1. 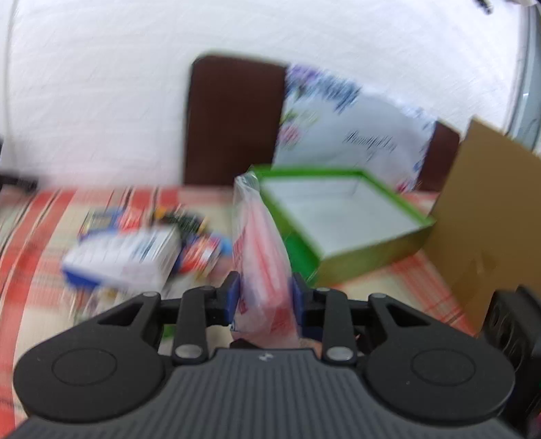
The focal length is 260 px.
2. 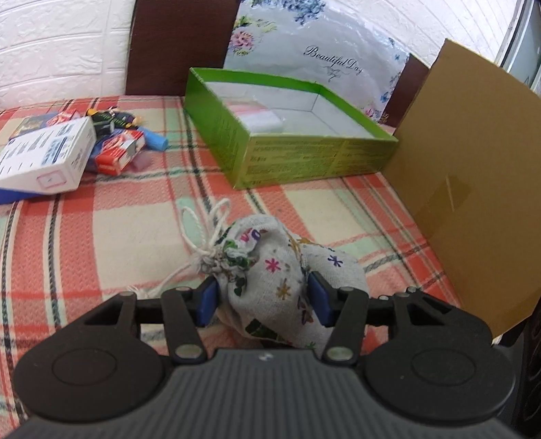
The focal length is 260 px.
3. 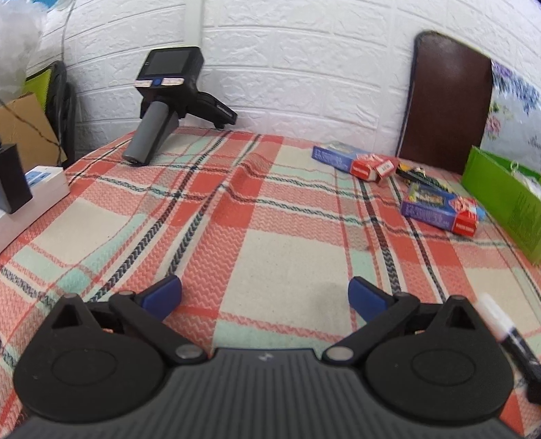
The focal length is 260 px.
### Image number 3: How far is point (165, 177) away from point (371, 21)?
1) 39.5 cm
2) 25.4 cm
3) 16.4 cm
1

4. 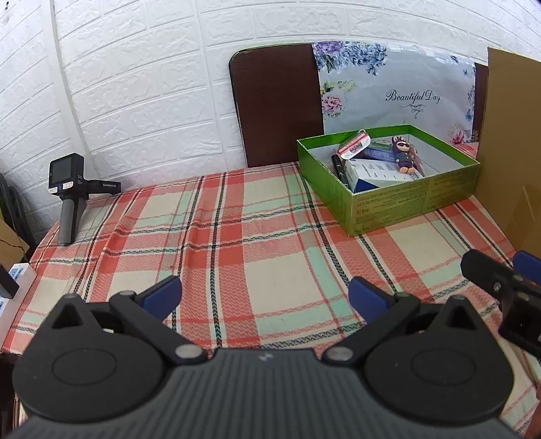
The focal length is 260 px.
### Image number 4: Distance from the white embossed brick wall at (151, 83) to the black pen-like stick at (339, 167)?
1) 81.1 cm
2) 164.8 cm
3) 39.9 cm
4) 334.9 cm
3

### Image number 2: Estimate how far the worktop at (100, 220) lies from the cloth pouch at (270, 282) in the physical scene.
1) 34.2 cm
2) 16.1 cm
2

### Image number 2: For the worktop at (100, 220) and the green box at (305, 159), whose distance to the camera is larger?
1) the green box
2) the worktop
1

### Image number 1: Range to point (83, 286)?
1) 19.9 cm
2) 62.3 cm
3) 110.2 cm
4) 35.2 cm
1

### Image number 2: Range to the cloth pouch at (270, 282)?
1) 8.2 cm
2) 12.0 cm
2

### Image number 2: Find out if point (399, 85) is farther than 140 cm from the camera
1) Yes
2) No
2

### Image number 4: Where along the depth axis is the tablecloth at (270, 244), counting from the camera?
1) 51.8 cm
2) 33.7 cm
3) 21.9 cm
2

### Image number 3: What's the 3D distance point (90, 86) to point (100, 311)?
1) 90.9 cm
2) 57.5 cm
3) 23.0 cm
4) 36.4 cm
2

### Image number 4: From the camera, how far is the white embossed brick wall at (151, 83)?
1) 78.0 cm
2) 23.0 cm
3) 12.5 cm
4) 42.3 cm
4

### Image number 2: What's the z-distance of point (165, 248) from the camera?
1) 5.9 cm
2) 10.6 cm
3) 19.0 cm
3

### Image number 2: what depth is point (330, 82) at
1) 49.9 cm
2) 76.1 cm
1

